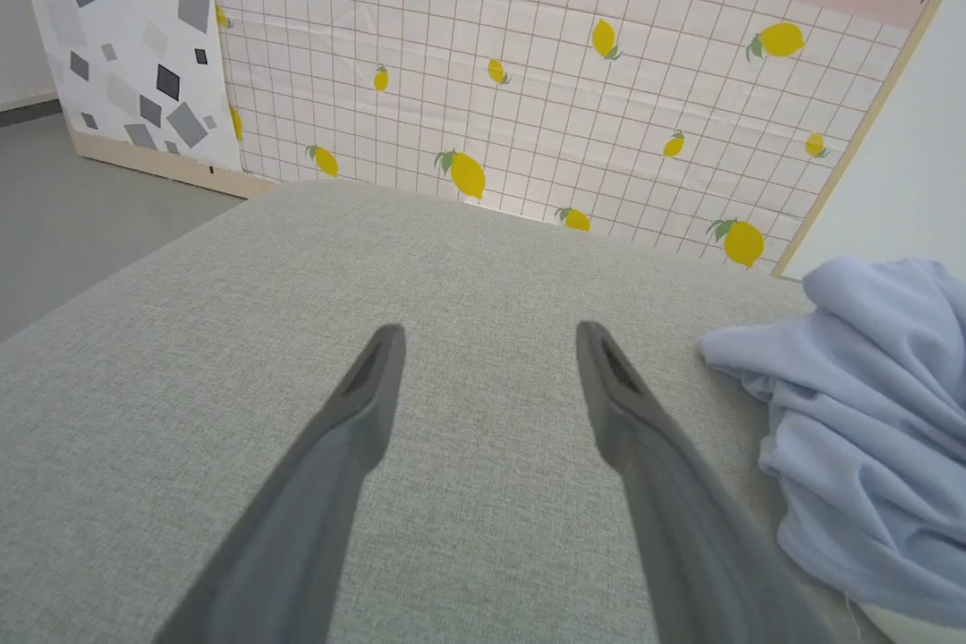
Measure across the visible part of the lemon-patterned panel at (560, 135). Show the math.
True size ≈ 125.7 cm
Edge pixels: (241, 135), (857, 135)
Size in the image = 857 - 241 = 616 px
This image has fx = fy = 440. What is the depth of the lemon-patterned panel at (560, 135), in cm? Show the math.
Depth = focal length × true size / size in the image = 440 × 125.7 / 616 = 89.8 cm
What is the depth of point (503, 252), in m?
0.365
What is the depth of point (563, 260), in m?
0.370
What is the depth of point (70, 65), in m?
1.030
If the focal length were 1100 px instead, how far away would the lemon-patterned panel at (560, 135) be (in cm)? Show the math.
Depth = focal length × true size / size in the image = 1100 × 125.7 / 616 = 224.5 cm
